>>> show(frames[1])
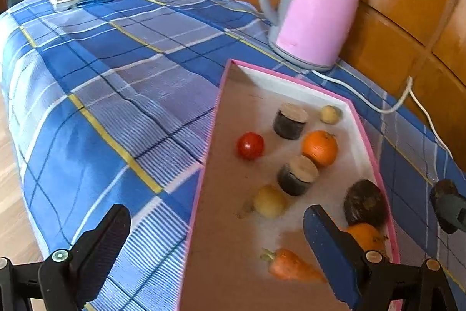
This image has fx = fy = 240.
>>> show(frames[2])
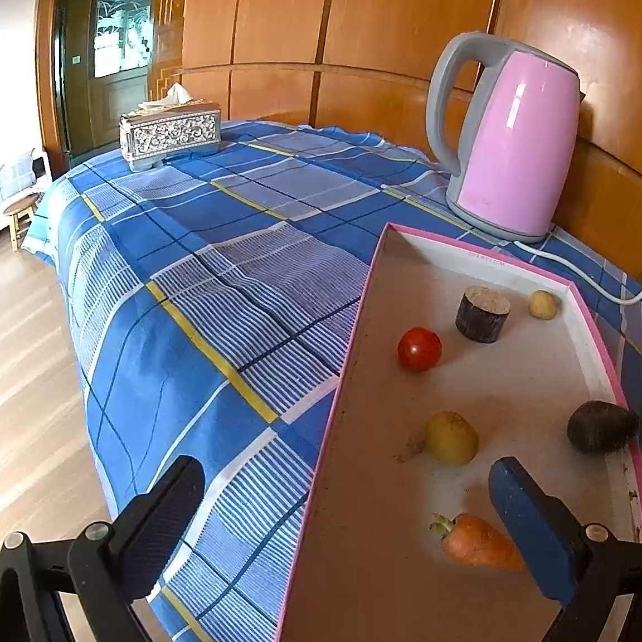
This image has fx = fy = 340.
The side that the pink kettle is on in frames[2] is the right.
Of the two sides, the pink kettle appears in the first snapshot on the right.
